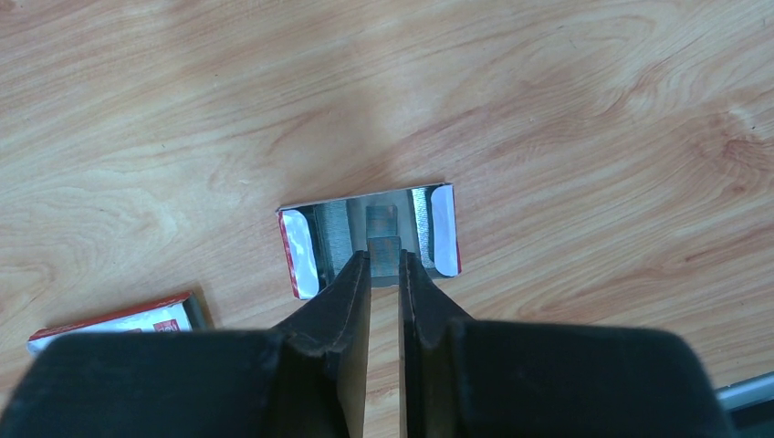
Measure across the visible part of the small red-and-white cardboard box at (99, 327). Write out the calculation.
Physical size ≈ 7.0 cm
Edges: (28, 341), (200, 309)
Size in the image = sqrt((200 - 28)^2 + (341 - 309)^2) = 175 px
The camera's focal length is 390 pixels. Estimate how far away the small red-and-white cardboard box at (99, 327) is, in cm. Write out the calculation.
Depth = focal length * physical size / size in the image = 390 * 7.0 / 175 = 15.6 cm
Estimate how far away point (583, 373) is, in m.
0.03
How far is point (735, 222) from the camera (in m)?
0.17
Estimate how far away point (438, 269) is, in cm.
15.9
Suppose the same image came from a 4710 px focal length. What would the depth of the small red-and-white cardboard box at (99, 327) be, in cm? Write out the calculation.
Depth = focal length * physical size / size in the image = 4710 * 7.0 / 175 = 188.4 cm
